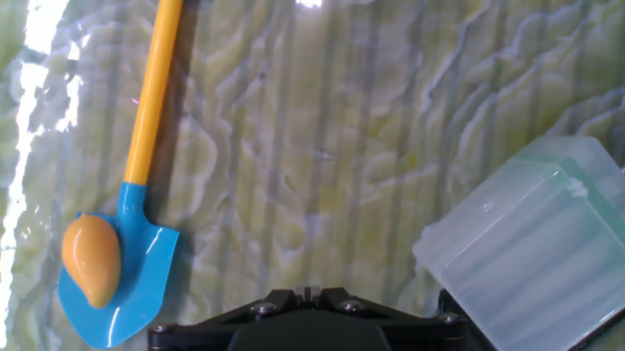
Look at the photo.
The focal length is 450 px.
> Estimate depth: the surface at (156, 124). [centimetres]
approx. 40.8 cm
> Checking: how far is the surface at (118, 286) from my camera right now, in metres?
approx. 0.411 m
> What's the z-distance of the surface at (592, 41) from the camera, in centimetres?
approx. 42.9 cm
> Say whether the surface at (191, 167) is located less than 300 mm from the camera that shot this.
no
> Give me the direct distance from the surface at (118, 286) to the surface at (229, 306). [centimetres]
approx. 10.1 cm
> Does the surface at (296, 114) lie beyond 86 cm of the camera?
no
